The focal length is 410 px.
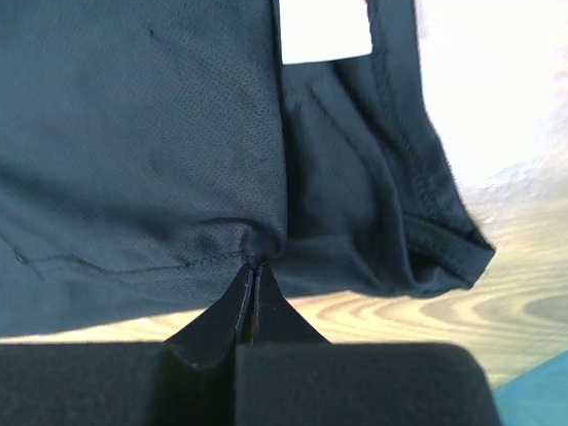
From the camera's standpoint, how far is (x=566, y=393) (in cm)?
18.2

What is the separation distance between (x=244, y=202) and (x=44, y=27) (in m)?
0.09

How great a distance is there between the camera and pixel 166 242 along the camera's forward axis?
168 mm

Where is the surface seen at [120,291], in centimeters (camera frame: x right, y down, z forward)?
(-8.1, 3.9, 19.8)

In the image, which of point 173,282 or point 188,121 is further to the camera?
point 173,282

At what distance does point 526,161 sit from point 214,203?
4.43 inches

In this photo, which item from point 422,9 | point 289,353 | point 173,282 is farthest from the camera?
point 173,282

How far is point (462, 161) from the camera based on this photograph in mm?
143

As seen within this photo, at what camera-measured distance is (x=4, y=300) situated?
211 millimetres

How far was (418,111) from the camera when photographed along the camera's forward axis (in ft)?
0.44

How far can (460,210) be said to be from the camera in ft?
0.49

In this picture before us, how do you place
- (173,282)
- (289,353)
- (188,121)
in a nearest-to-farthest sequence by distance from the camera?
(289,353) → (188,121) → (173,282)

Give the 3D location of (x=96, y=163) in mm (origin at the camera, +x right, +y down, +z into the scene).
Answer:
(-74, -20, 157)

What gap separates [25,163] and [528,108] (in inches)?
7.37

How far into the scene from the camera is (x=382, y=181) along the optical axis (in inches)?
5.75

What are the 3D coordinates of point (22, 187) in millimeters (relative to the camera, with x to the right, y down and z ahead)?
(-110, -11, 165)

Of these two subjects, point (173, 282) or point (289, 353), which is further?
point (173, 282)

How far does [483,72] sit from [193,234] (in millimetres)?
119

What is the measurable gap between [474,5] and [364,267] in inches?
3.81

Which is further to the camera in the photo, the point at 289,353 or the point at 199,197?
the point at 199,197

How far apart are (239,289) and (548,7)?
120 mm

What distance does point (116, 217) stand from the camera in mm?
167

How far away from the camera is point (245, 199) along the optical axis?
0.502 ft
